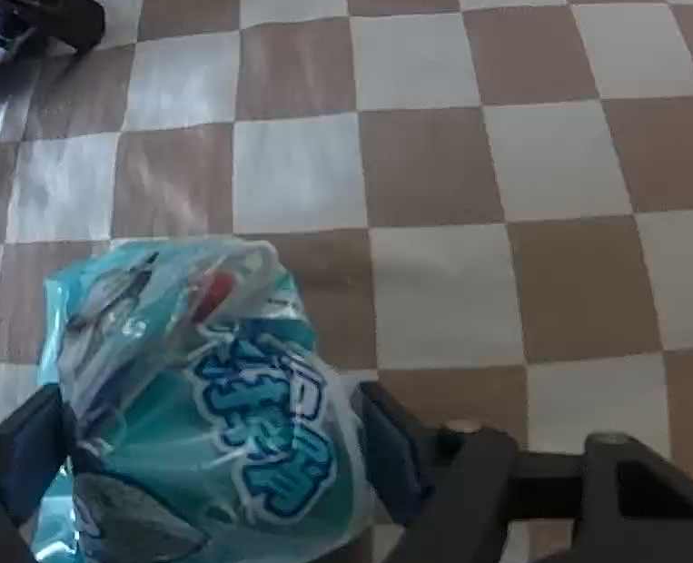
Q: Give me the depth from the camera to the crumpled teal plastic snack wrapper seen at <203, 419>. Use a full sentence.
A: From where the picture was taken, the crumpled teal plastic snack wrapper seen at <203, 419> is about 4.4 inches away.
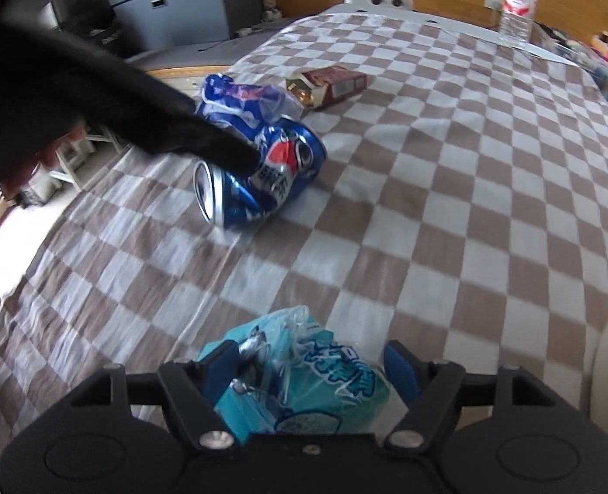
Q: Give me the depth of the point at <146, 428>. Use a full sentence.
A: From where the picture was taken, the point at <146, 428> is about 2.1 inches away.
